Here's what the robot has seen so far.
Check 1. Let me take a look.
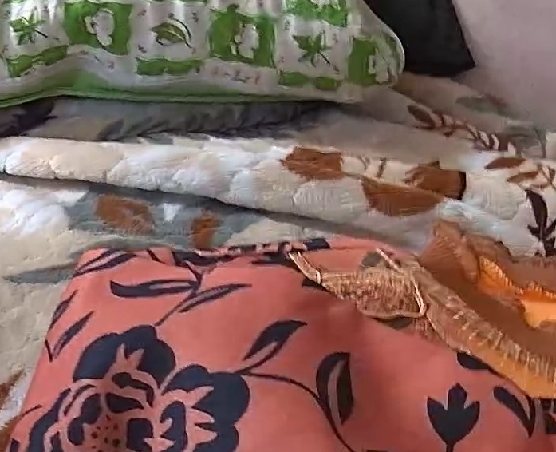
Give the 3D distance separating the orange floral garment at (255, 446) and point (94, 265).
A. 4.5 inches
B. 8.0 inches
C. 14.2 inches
A
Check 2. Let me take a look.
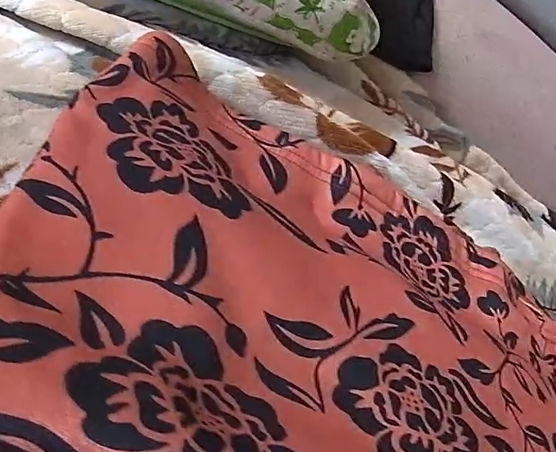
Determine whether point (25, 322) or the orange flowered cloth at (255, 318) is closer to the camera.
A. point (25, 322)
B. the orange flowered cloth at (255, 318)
A
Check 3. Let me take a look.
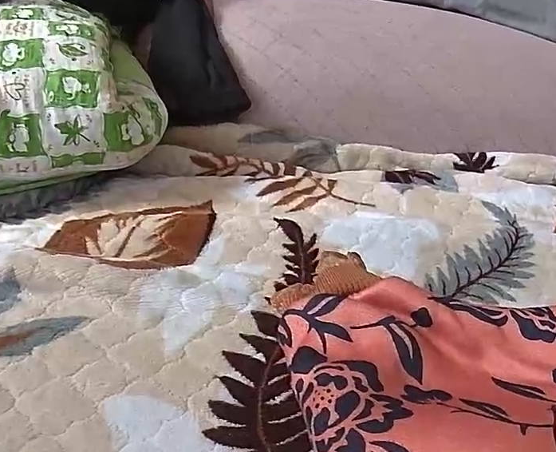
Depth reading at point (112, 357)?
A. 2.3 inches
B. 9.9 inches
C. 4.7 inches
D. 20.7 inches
B
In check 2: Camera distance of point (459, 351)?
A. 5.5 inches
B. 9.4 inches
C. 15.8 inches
B
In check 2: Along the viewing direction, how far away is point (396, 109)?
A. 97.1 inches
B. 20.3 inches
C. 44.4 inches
B
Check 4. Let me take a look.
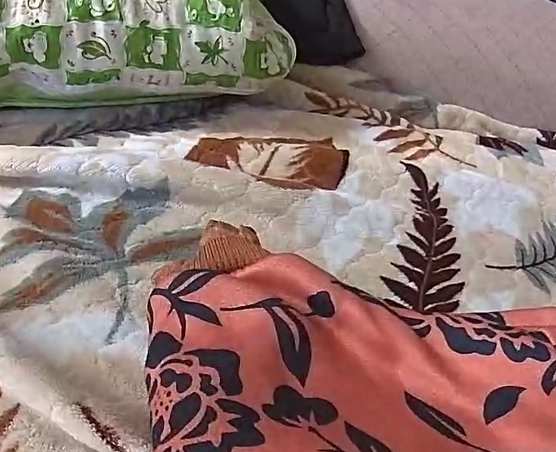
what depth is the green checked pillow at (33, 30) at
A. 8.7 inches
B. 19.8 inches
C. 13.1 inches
C
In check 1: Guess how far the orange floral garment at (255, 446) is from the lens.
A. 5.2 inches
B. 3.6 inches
A
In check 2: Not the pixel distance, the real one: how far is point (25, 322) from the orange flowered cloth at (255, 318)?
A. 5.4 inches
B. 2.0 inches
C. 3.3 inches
C
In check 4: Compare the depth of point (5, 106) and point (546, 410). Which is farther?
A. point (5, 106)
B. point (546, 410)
A
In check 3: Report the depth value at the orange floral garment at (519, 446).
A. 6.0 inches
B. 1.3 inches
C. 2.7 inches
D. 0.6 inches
A
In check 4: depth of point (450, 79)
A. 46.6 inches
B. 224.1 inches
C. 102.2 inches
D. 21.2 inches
D
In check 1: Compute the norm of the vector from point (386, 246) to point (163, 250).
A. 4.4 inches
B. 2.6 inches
A
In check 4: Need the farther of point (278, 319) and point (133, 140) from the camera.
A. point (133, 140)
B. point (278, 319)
A
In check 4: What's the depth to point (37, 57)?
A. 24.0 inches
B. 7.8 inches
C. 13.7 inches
C
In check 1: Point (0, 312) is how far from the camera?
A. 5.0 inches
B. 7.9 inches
B
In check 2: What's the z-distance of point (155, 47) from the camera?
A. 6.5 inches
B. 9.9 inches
B
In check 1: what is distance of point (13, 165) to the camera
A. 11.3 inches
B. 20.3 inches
A
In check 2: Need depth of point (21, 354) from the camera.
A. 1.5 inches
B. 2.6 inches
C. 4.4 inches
C
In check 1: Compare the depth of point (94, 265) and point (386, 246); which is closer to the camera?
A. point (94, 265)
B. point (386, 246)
A
